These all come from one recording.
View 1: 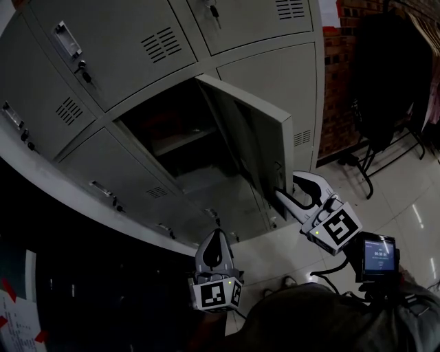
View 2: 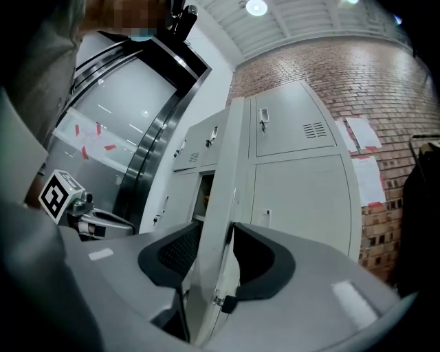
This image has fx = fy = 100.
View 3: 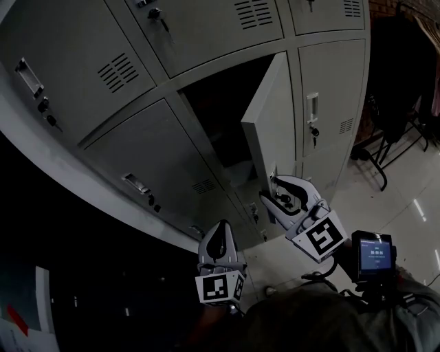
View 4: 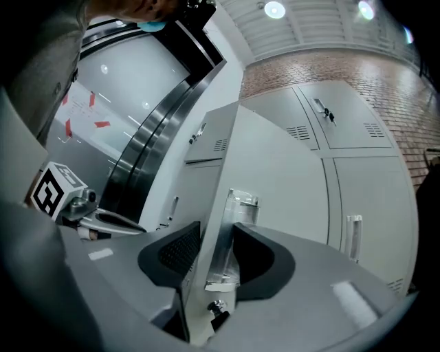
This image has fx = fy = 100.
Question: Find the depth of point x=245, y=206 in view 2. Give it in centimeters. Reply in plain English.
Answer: Close to 30.9 cm.

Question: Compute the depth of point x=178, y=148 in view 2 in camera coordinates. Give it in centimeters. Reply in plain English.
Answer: The camera is 82.4 cm from point x=178, y=148 in view 2.

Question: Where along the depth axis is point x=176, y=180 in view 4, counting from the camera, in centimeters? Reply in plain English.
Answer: 50.8 cm, roughly.

